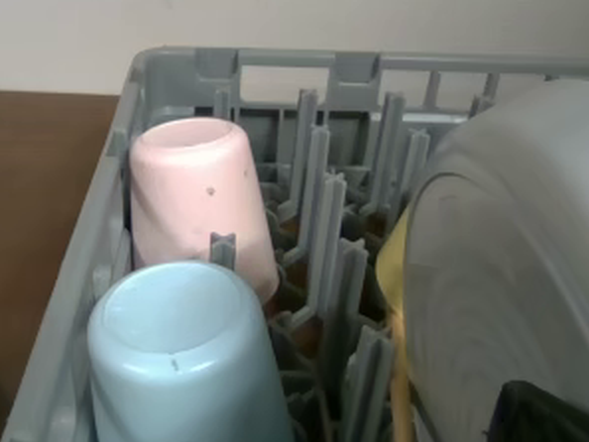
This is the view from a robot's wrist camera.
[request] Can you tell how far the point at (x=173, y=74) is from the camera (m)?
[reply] Maybe 0.426 metres.
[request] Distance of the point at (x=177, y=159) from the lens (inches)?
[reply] The depth is 11.2 inches.
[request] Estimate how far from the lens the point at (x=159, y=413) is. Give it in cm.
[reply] About 19.0 centimetres from the camera.
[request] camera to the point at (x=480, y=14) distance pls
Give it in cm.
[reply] Its depth is about 58.7 centimetres.
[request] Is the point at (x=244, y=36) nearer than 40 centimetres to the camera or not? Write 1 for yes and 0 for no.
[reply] 0
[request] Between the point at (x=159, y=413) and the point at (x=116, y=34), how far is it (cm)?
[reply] Close to 46.2 centimetres.
